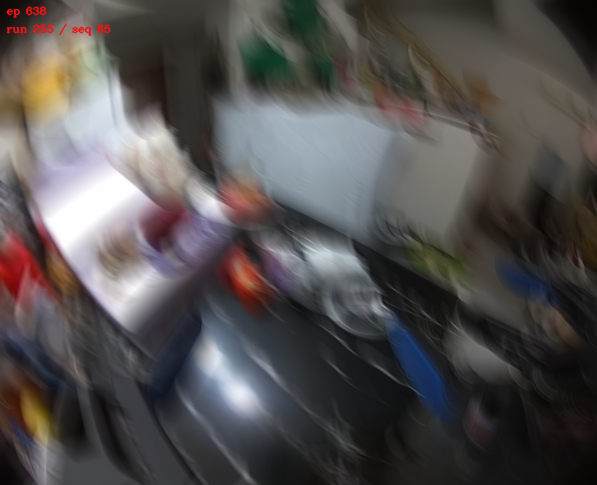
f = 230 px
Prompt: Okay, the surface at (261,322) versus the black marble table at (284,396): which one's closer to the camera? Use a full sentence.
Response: In the depth comparison of the surface at (261,322) and the black marble table at (284,396), the closer one is the black marble table at (284,396).

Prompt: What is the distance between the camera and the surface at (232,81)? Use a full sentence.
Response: Measured from the camera, the surface at (232,81) is 157.9 cm away.

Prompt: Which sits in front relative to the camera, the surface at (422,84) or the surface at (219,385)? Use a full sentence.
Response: Weighing the surface at (422,84) against the surface at (219,385) for camera distance, the nearer is the surface at (219,385).

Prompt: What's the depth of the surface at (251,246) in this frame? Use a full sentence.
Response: From the viewpoint of this photo, the surface at (251,246) is 37.4 cm away.

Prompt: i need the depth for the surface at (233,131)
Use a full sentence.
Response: Seen from the camera, the surface at (233,131) lies at a depth of 91.3 cm.

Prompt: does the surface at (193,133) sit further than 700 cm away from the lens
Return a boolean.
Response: false

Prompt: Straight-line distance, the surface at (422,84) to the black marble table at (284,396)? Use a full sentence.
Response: The vector from the surface at (422,84) to the black marble table at (284,396) has a length of 173.3 cm.

